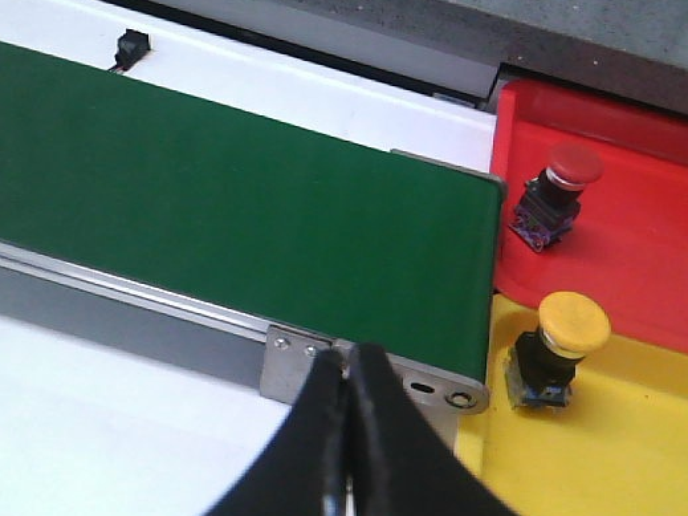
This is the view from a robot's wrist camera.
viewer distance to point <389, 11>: 52.8 cm
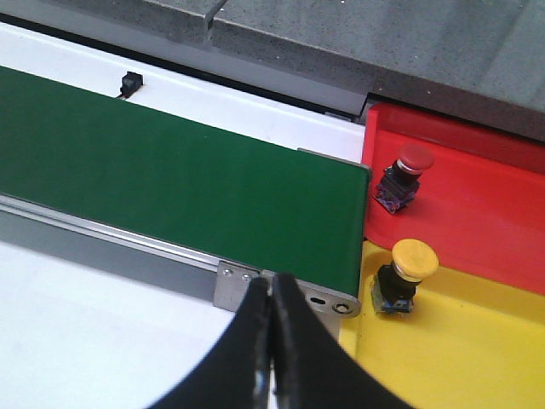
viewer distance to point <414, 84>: 52.2 cm
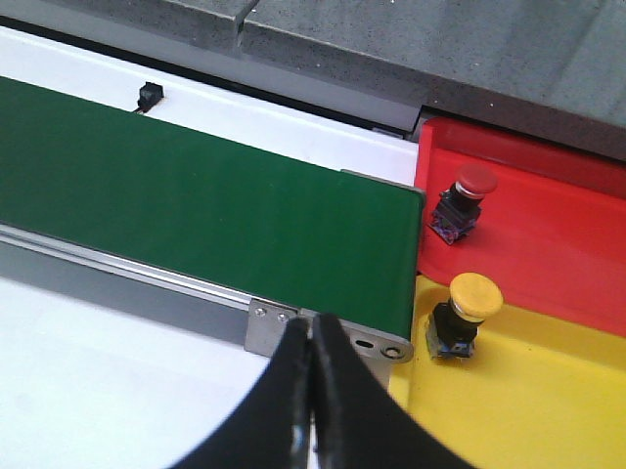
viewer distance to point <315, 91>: 58.3 cm
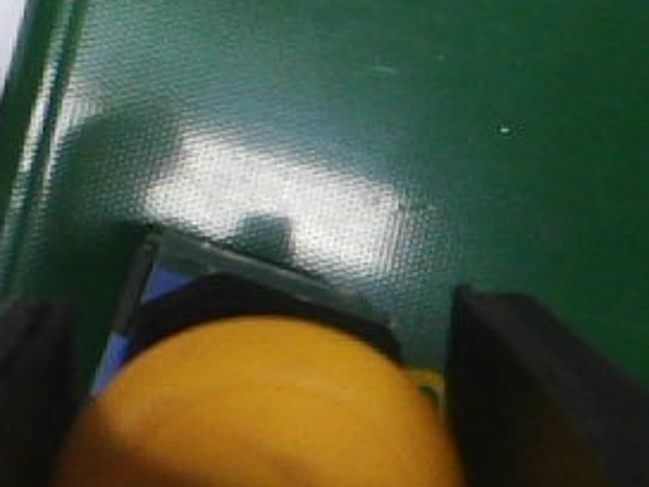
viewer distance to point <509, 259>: 20.0 cm
